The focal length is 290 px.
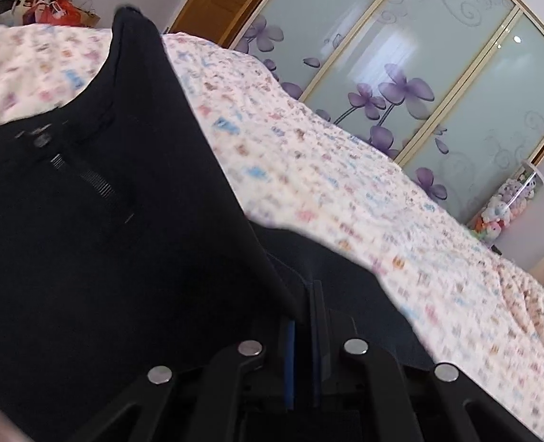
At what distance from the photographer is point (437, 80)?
5.411ft

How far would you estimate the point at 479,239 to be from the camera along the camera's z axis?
5.436 feet

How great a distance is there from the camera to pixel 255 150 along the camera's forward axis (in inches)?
19.46

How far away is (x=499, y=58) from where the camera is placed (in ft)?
4.598

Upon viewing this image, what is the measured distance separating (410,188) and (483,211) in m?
1.197

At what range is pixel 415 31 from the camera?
155.4cm

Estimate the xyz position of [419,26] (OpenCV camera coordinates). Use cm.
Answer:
(99.5, -138.6, 152.9)

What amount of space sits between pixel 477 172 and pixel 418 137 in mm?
553

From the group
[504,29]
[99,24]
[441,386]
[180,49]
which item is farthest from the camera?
[99,24]

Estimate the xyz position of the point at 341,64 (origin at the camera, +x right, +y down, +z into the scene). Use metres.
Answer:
(0.467, -1.118, 1.825)

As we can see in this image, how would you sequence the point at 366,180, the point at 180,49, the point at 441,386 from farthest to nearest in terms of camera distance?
the point at 366,180 → the point at 180,49 → the point at 441,386

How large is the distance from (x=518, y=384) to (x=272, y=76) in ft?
4.091

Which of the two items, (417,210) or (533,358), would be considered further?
(417,210)

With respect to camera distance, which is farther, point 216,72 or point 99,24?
point 99,24

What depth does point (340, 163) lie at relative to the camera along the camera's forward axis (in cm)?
81.7

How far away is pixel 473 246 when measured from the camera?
945 mm

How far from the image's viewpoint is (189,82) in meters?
0.556

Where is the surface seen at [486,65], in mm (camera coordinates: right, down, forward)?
(1516, -1146, 1467)

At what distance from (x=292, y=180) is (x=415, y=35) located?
189.8cm

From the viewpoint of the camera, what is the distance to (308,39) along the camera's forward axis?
5.974 feet

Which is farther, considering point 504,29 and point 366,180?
point 504,29

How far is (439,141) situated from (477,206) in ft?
2.038

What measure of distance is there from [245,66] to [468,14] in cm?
182.7
